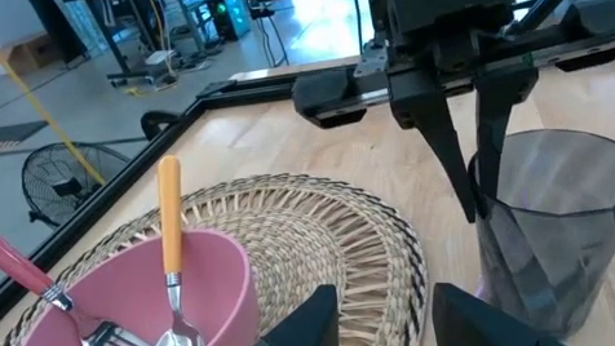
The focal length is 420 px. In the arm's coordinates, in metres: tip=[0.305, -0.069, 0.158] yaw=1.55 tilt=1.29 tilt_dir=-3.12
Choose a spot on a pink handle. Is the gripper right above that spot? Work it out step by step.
Pink handle: at (5, 265)
Going straight down, the gripper lands: below the picture
Gap right in the picture ≈ -0.245 m
Gap up in the picture ≈ 0.124 m
Picture right, in the arm's axes = (cos(yaw), sin(yaw)) = (cos(1.55), sin(1.55)) = (0.021, 1.000)
Picture up, in the arm's axes = (-sin(yaw), cos(yaw)) = (-1.000, 0.021)
Move = gap right · picture right + gap up · picture up = -0.245 · (0.021, 1.000) + 0.124 · (-1.000, 0.021) = (-0.129, -0.242) m
New position = tip + move = (0.305, -0.069) + (-0.129, -0.242) = (0.176, -0.311) m
Length of the move = √((-0.129)² + (-0.242)²) = 0.274 m
Lined up (within 0.02 m)? 0.274 ≥ 0.02, so no
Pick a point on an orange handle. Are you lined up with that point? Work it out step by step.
Orange handle: at (169, 234)
Going straight down, the gripper lands: below the picture
Gap right in the picture ≈ -0.155 m
Gap up in the picture ≈ 0.167 m
Picture right, in the arm's axes = (cos(yaw), sin(yaw)) = (cos(1.55), sin(1.55)) = (0.021, 1.000)
Picture up, in the arm's axes = (-sin(yaw), cos(yaw)) = (-1.000, 0.021)
Move = gap right · picture right + gap up · picture up = -0.155 · (0.021, 1.000) + 0.167 · (-1.000, 0.021) = (-0.170, -0.151) m
New position = tip + move = (0.305, -0.069) + (-0.170, -0.151) = (0.135, -0.220) m
Length of the move = √((-0.170)² + (-0.151)²) = 0.227 m
Lined up (within 0.02 m)? 0.227 ≥ 0.02, so no
